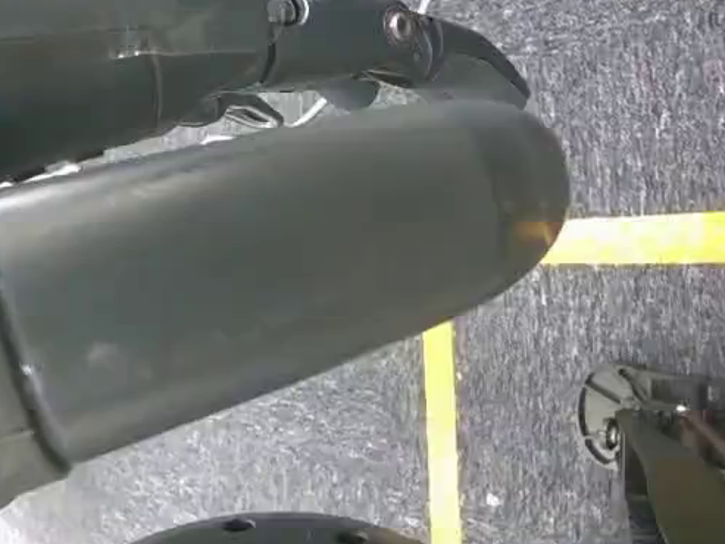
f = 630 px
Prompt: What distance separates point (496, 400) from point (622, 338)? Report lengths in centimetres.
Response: 17.4 cm.

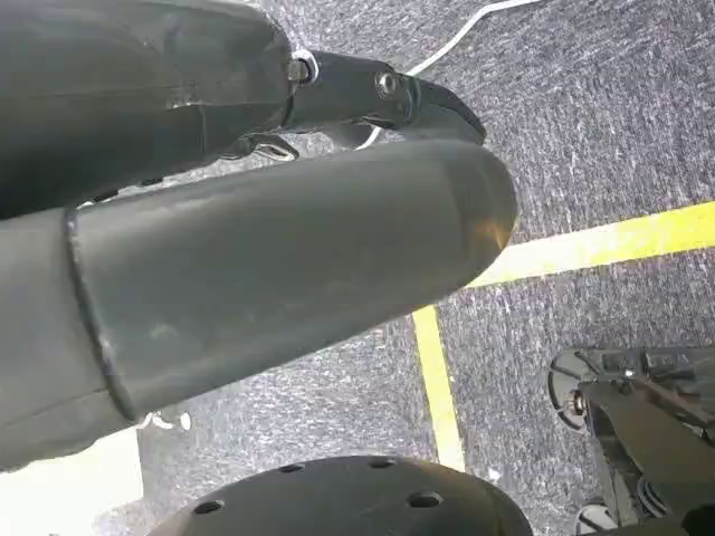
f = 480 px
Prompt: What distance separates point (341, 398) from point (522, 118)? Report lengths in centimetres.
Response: 60.7 cm.

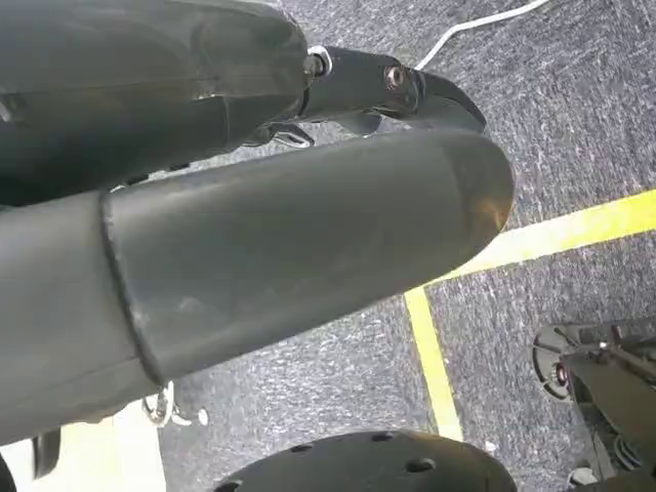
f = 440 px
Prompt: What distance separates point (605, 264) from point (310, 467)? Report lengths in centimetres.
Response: 54.1 cm.

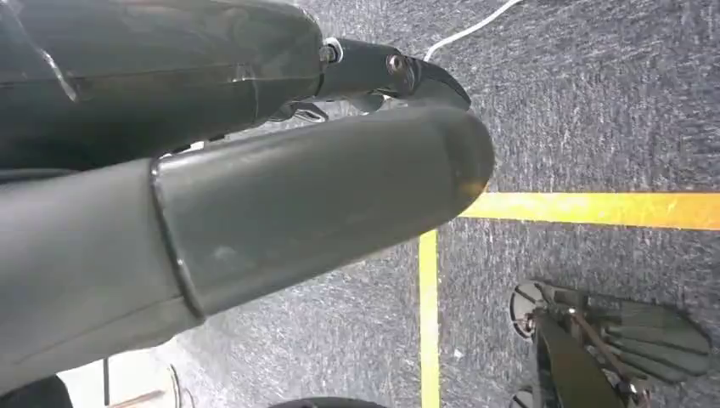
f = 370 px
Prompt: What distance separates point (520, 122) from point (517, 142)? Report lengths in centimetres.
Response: 3.3 cm.

